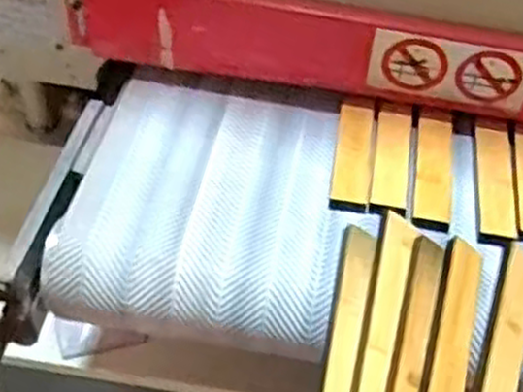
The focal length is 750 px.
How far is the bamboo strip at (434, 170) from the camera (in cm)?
84.8
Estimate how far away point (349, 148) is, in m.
0.840
